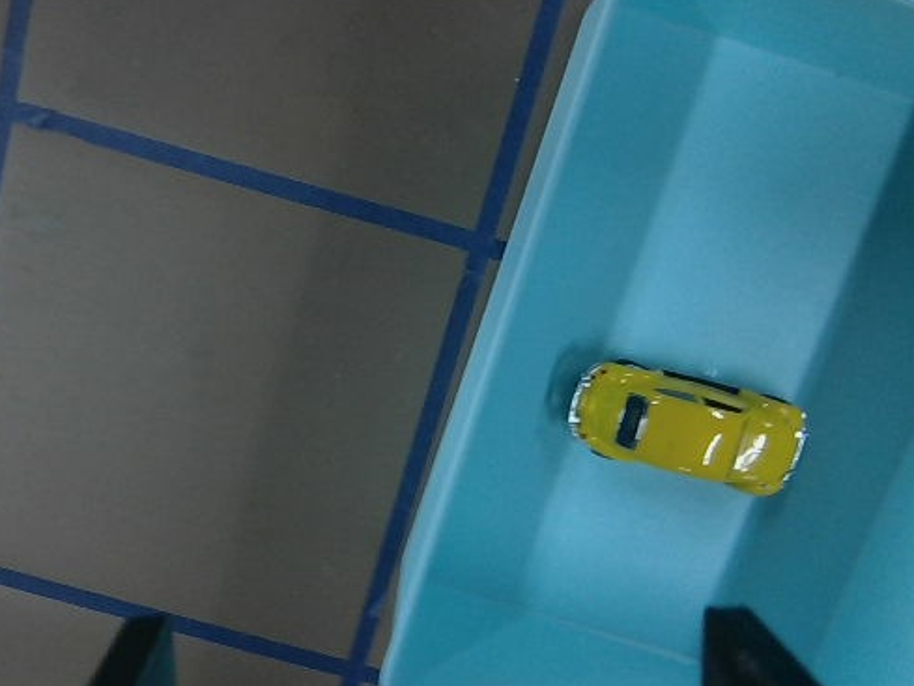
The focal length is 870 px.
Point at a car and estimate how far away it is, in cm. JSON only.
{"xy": [698, 428], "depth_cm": 40.0}
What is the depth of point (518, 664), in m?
0.413
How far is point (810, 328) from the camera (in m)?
0.424
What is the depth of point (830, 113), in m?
0.405
